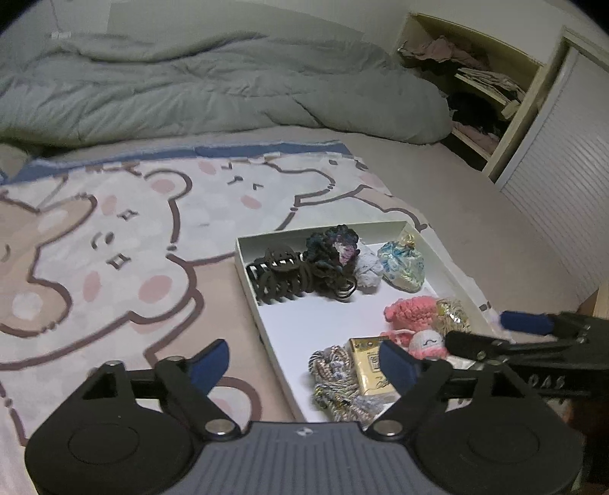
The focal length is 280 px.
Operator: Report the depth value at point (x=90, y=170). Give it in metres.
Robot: Estimated at 0.412 metres.
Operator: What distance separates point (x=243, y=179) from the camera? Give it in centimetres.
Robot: Depth: 52.5 centimetres.
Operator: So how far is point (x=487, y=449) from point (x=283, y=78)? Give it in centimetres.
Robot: About 94.0 centimetres, straight-line.
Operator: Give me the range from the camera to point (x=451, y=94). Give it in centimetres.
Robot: 113.3 centimetres.
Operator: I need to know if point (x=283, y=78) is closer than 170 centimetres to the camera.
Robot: Yes
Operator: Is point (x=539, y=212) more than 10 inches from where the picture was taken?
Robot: Yes
